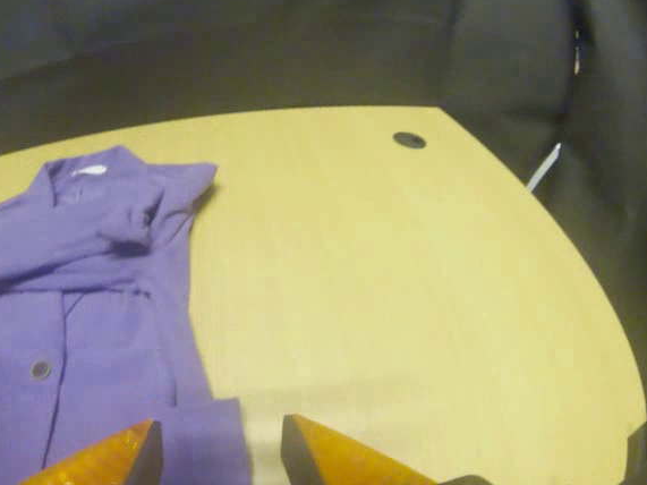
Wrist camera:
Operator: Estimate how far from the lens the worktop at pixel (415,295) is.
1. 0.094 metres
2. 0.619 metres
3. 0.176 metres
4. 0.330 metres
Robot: 4.
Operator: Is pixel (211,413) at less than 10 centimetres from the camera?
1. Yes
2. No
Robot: 2.
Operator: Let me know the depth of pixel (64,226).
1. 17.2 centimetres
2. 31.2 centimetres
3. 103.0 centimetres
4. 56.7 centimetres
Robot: 2.
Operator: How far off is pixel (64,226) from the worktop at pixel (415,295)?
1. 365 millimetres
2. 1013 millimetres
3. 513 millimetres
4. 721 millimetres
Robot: 1.
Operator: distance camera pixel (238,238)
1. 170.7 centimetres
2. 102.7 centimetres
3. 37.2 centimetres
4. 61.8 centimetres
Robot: 3.
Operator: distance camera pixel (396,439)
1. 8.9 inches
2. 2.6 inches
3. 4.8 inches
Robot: 1.
